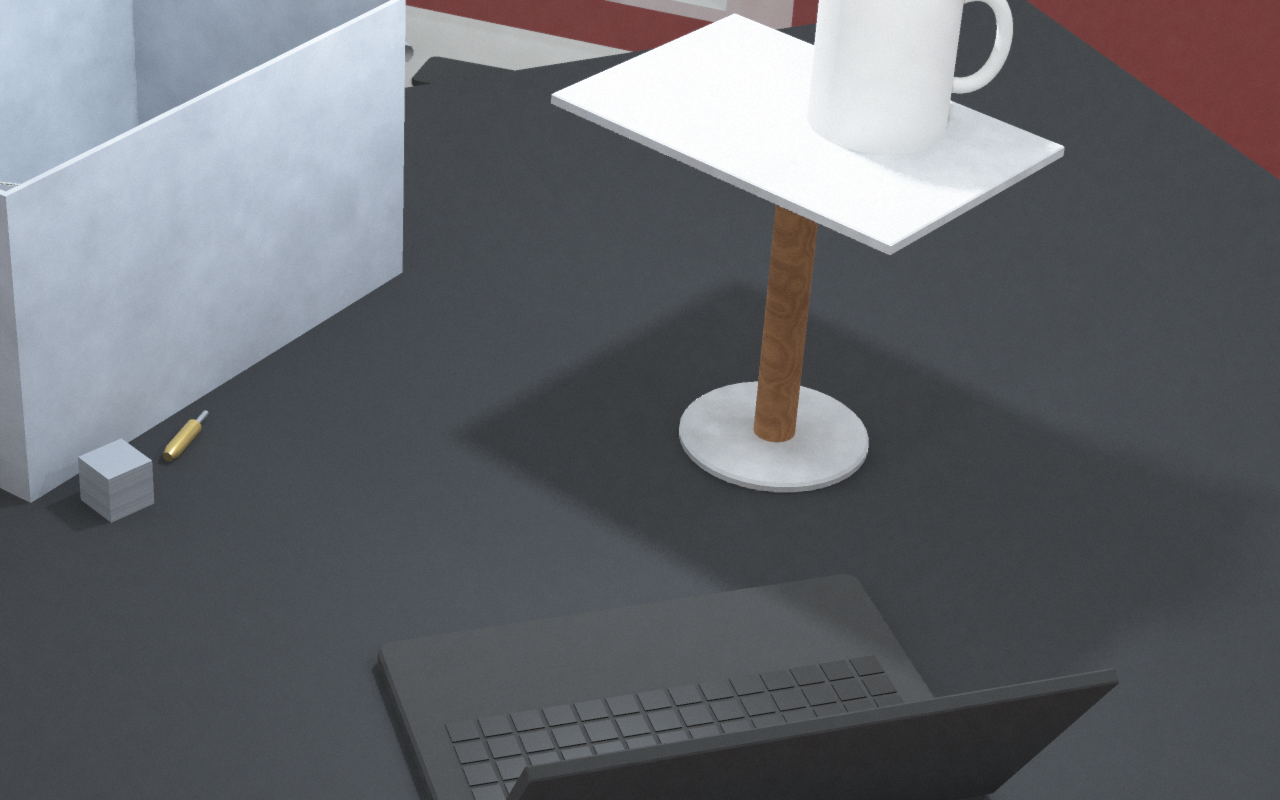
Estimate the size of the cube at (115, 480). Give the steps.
True span ≈ 5.0 cm
Endpoints: (81, 495), (151, 465)
Span in the image = √((151 - 81)² + (495 - 465)²) = 76 px
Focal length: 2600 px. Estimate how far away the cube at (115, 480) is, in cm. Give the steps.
Distance from the camera = focal length · true span / span in the image = 2600 · 5.0 / 76 = 171.1 cm
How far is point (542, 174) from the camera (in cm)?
206.5
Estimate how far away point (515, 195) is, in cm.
203.3
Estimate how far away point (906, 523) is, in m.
1.688
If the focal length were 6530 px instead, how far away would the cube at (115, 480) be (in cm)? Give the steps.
Distance from the camera = focal length · true span / span in the image = 6530 · 5.0 / 76 = 429.6 cm
